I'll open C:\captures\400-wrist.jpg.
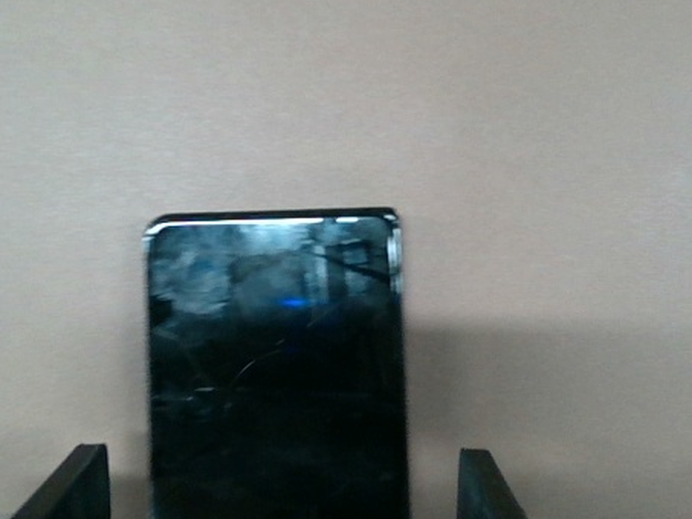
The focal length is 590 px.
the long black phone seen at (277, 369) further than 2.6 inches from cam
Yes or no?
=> yes
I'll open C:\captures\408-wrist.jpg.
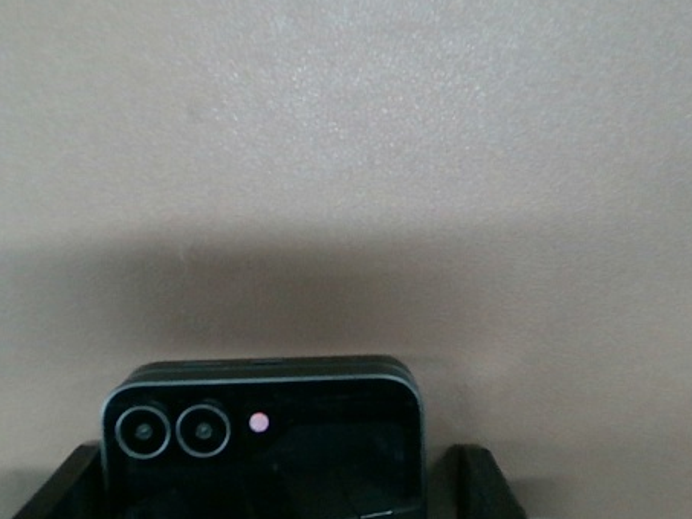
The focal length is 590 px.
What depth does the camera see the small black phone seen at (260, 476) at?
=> Estimated at 5.2 inches.
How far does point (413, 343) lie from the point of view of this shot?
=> It's roughly 5.7 inches from the lens.
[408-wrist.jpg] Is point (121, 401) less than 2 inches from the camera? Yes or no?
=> no
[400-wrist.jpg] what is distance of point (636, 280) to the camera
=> Close to 7.1 inches.
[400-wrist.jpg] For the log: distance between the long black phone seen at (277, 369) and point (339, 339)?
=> It comes to 0.7 inches.
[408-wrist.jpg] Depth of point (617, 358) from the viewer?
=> 5.7 inches.
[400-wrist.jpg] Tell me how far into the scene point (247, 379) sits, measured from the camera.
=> Roughly 6.1 inches from the viewpoint.
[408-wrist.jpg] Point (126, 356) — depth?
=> Its depth is about 5.6 inches.
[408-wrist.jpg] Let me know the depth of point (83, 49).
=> I'd estimate 5.2 inches.
